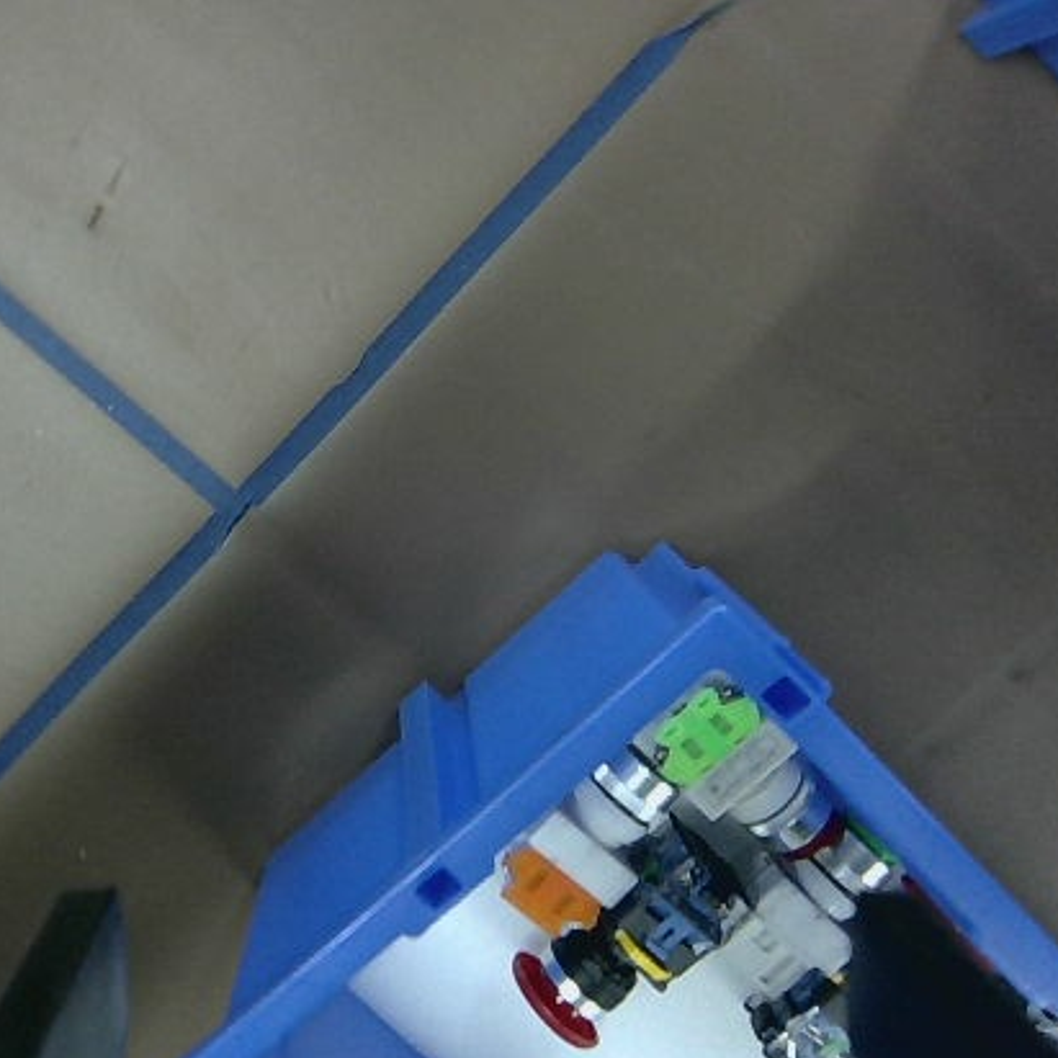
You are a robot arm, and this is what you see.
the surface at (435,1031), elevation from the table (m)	0.024
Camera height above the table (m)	0.410
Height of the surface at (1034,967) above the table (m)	0.136
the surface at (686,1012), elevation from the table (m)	0.023
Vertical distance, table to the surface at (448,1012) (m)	0.023
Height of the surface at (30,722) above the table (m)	0.000
